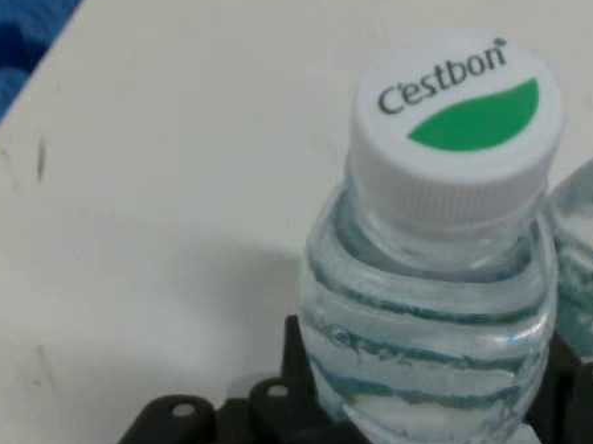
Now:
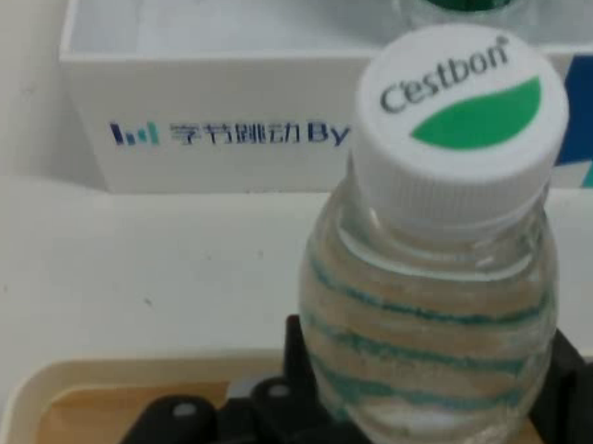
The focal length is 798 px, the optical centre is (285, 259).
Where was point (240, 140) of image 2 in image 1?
out of view
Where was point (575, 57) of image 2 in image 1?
out of view
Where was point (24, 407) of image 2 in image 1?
out of view
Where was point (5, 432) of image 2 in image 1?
out of view
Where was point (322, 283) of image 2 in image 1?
moved
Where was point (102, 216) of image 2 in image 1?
out of view
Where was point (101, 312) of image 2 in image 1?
out of view
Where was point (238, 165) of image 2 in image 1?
out of view
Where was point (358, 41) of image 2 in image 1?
out of view
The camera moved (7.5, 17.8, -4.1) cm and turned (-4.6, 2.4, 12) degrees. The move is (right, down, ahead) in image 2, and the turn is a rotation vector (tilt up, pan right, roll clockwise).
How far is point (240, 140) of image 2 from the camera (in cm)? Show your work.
Match in image 1: out of view, so can't triangulate
Estimated depth ≈ 32.2 cm
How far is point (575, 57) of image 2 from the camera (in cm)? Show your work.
Match in image 1: out of view, so can't triangulate
Estimated depth ≈ 28.3 cm
